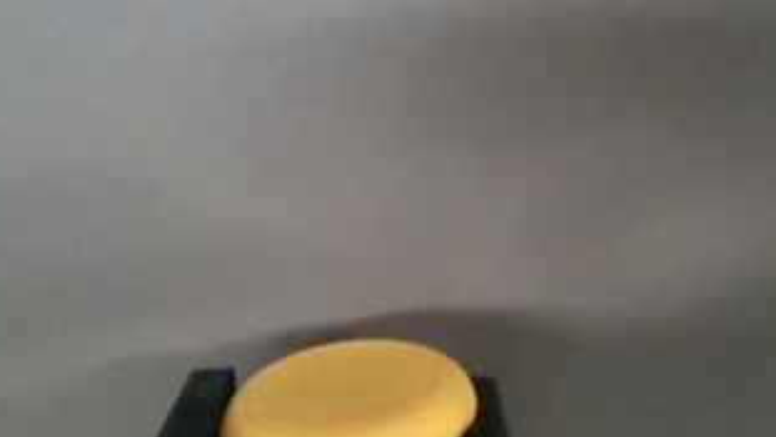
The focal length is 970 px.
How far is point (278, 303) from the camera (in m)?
0.182
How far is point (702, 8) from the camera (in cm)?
16.7
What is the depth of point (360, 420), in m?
0.130
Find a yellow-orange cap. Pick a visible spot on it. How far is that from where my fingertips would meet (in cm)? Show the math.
Where the fingertips would meet: pixel (349, 433), depth ≈ 16.4 cm
Yellow-orange cap: pixel (338, 415), depth ≈ 13.3 cm
Ahead = object depth - fingertip depth = 13.3 - 16.4 = -3.1 cm
Right of the fingertips ≈ 0.0 cm
Down from the fingertips ≈ -1.4 cm
Total distance = √(ahead² + right² + down²) = √((-3.1)² + 0.0² + (-1.4)²) = 3.4 cm
